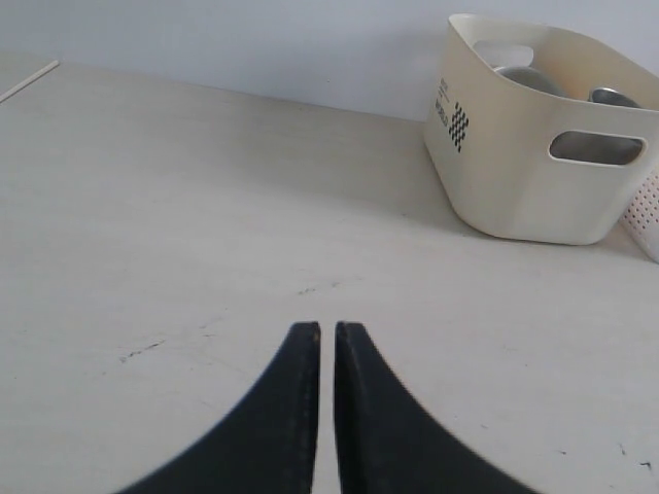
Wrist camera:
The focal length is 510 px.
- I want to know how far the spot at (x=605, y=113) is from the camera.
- 381 millimetres
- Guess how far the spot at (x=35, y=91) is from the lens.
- 578 millimetres
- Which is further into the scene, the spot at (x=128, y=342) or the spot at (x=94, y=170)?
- The spot at (x=94, y=170)
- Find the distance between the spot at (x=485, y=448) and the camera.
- 294 millimetres
